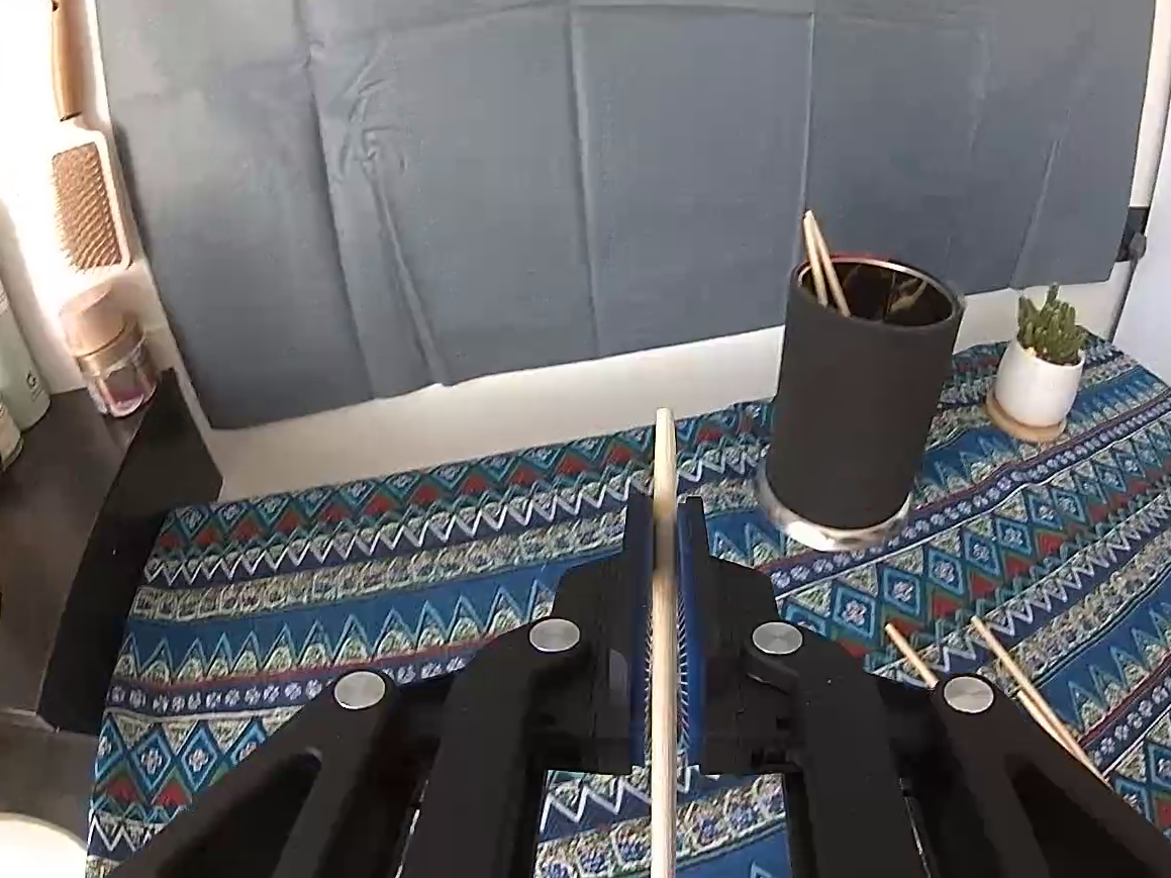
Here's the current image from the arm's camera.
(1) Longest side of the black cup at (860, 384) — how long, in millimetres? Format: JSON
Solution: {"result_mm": 193}
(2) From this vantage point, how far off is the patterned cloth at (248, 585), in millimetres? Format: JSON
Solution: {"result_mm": 339}
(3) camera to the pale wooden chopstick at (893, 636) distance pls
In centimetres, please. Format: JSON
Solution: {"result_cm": 32.3}
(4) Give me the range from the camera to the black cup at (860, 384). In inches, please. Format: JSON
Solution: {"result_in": 13.1}
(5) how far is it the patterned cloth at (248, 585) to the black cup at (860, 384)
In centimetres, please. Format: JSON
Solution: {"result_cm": 41.6}
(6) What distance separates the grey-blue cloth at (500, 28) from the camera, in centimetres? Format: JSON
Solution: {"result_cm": 39.8}
